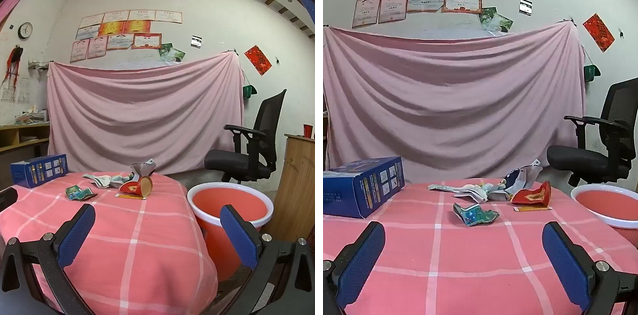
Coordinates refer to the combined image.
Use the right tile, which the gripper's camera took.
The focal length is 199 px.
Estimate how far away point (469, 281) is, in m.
0.181
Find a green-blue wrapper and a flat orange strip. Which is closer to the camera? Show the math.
Green-blue wrapper: at (475, 214), depth ≈ 30.8 cm
Flat orange strip: at (531, 209), depth ≈ 35.3 cm
Depths: 30.8 < 35.3
Closer to the camera: green-blue wrapper
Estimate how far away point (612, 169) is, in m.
0.695
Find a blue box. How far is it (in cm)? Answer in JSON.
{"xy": [357, 185], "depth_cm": 28.6}
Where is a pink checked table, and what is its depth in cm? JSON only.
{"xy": [427, 273], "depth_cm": 19.3}
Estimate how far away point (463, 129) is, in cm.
121.7
